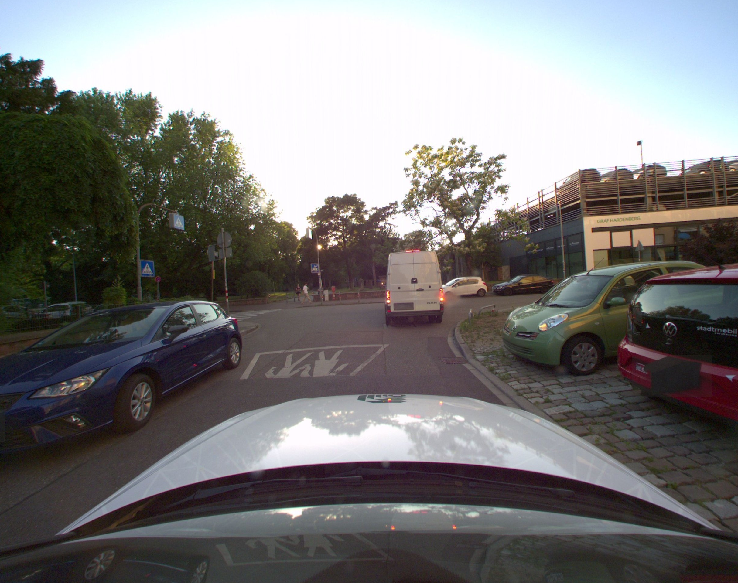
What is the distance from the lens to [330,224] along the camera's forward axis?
4154cm

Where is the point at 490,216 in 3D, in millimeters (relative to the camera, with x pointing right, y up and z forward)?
(9749, 5980, 23163)

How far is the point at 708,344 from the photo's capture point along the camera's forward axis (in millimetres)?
2344

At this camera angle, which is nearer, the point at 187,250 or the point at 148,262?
the point at 148,262

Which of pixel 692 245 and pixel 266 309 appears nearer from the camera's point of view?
pixel 692 245

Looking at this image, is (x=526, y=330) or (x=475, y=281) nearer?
(x=526, y=330)

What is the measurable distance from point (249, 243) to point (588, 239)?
29.9 metres

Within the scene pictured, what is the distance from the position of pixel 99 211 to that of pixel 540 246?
3402 centimetres

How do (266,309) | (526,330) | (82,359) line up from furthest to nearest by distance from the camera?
(266,309) → (526,330) → (82,359)

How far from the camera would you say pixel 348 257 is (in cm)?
4090

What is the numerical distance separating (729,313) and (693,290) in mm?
358

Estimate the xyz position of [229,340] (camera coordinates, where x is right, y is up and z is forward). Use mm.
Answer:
(-2702, -941, 5838)

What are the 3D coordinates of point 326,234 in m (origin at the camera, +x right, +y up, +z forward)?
(-6.09, 8.07, 41.79)

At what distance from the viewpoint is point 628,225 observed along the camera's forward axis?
77.8 feet

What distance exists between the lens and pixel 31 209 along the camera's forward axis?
6274mm

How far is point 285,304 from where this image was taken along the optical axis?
25911mm

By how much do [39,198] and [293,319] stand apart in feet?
30.8

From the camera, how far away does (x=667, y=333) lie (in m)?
2.70

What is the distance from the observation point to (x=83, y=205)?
670 centimetres

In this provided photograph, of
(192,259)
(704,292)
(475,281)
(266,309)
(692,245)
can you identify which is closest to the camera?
(704,292)

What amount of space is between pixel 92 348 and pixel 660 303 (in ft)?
20.9

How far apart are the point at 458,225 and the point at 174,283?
1190 inches

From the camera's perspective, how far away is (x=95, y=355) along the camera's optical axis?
3308 millimetres
